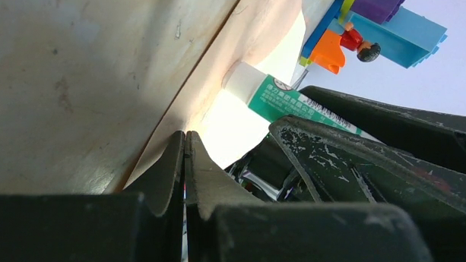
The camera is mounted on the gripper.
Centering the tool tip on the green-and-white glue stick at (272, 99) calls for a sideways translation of 4.0cm right.
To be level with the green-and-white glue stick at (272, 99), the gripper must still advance 1.4cm.
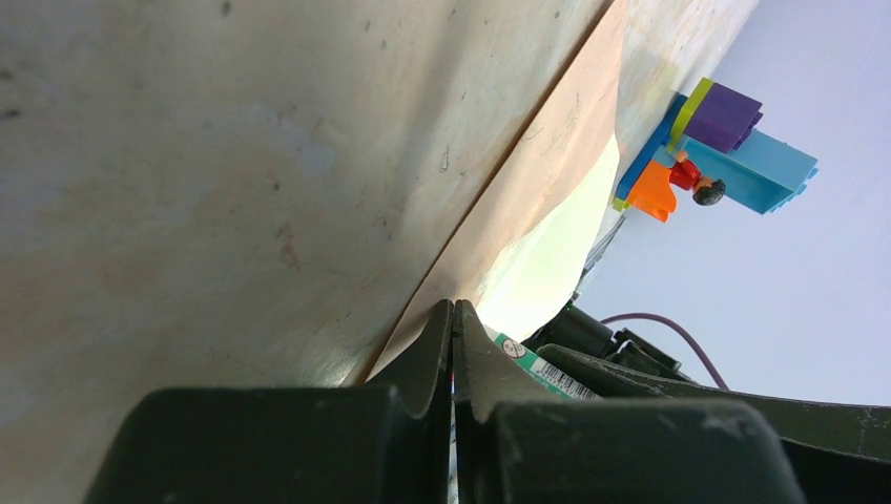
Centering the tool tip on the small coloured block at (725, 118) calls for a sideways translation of 20.9cm right.
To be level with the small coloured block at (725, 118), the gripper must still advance 22.0cm.
